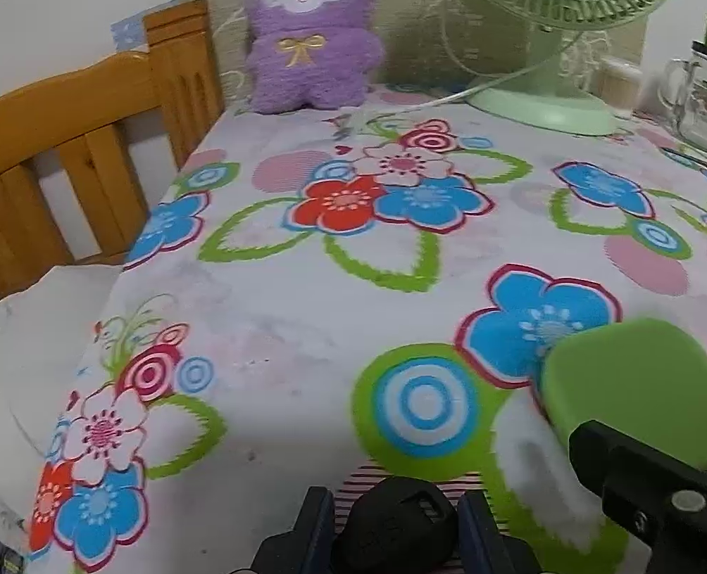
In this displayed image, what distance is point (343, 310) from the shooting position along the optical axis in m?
0.184

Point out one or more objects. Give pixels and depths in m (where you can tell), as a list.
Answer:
- key (392, 538): 0.101 m
- flowered table (317, 292): 0.194 m
- wooden bed headboard (14, 179)
- purple plush (310, 24): 0.368 m
- green fan (556, 3)

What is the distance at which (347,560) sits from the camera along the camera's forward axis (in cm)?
10.0

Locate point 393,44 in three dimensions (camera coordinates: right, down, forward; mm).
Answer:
(40, -305, 476)

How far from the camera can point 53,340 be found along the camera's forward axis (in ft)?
0.929

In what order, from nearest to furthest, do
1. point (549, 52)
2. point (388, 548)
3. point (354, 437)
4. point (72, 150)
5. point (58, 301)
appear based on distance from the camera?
1. point (388, 548)
2. point (354, 437)
3. point (58, 301)
4. point (549, 52)
5. point (72, 150)

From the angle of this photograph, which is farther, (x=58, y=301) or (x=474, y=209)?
(x=58, y=301)

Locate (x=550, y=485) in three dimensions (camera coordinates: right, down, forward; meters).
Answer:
(0.062, 0.061, 0.116)

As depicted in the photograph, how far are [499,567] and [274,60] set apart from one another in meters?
0.443

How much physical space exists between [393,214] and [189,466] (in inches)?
6.65

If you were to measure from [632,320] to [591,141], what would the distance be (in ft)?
0.888

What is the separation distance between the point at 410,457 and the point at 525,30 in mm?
553

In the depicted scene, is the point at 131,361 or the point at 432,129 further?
the point at 432,129

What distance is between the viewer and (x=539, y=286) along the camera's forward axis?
190mm

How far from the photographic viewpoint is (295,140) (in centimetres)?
35.1

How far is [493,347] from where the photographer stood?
0.532ft

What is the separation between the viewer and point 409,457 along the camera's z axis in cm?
12.9

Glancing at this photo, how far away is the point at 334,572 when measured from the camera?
0.328ft
